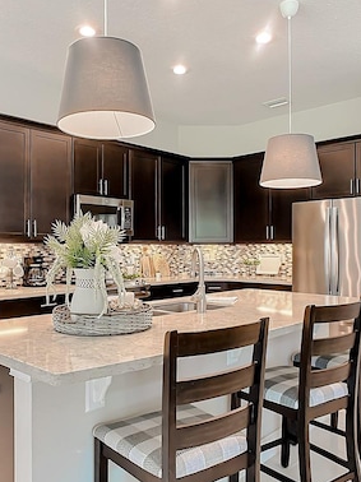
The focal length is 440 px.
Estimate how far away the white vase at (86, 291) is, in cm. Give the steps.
Edge pixels: (88, 268), (88, 315)
Real size ≈ 20.9 cm
Apparent size = 315 − 268 = 47 px
Distance = focal length × real size ÷ apparent size = 440 × 20.9 ÷ 47 = 195.7 cm
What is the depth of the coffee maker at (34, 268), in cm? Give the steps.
Edge pixels: (34, 255), (34, 286)
Real size ≈ 31.2 cm
Apparent size = 286 − 255 = 31 px
Distance = focal length × real size ÷ apparent size = 440 × 31.2 ÷ 31 = 442.8 cm
